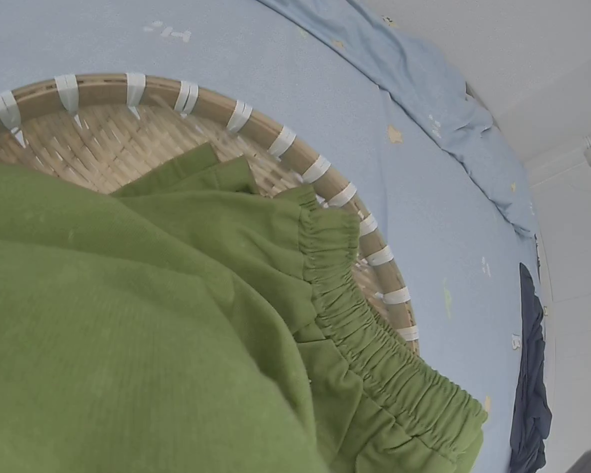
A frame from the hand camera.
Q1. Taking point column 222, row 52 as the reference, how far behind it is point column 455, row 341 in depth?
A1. 7.2 cm more distance.

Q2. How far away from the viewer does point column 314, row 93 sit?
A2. Approximately 30.0 cm.

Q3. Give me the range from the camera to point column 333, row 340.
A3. Somewhere near 14.6 cm.

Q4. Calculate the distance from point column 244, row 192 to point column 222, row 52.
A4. 20.7 cm

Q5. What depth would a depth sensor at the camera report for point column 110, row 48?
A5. Roughly 17.0 cm.

